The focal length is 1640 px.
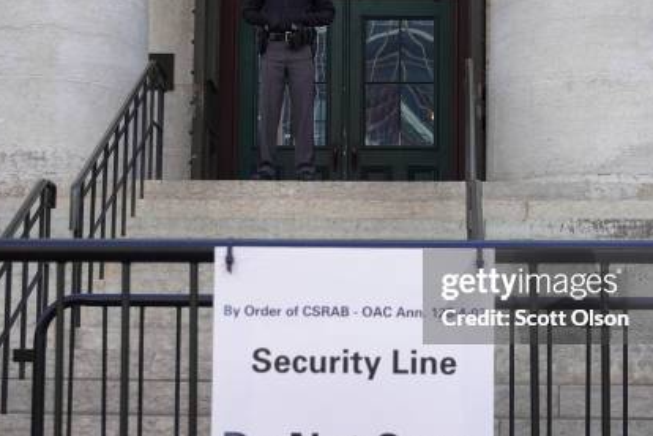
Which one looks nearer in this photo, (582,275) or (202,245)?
(202,245)

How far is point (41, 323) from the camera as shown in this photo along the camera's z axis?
6503mm

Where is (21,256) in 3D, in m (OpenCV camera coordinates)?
(-0.97, 0.12, 5.20)

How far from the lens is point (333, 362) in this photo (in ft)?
16.1

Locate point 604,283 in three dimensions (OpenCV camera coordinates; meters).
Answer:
(0.89, 0.21, 5.26)

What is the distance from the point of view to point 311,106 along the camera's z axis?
12519 mm

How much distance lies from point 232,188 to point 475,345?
663cm

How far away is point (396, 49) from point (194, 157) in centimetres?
304

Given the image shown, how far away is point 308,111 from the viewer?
1244cm

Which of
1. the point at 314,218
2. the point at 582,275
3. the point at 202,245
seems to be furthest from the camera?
the point at 314,218

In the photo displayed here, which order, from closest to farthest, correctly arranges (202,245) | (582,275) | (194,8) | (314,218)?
(202,245)
(582,275)
(314,218)
(194,8)

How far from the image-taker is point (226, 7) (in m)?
17.3

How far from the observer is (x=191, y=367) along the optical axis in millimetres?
5246

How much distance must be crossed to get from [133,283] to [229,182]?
6.31ft

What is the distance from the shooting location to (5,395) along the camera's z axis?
7.72 metres

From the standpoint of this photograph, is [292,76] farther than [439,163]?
No

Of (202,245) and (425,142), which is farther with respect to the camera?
(425,142)

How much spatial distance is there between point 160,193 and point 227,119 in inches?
209

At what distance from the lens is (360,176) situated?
1698 centimetres

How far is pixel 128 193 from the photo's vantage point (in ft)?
38.6

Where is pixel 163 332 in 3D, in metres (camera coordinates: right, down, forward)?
(-0.87, 0.61, 8.80)

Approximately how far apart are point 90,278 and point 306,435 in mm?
4150

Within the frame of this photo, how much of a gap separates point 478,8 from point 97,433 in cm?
860
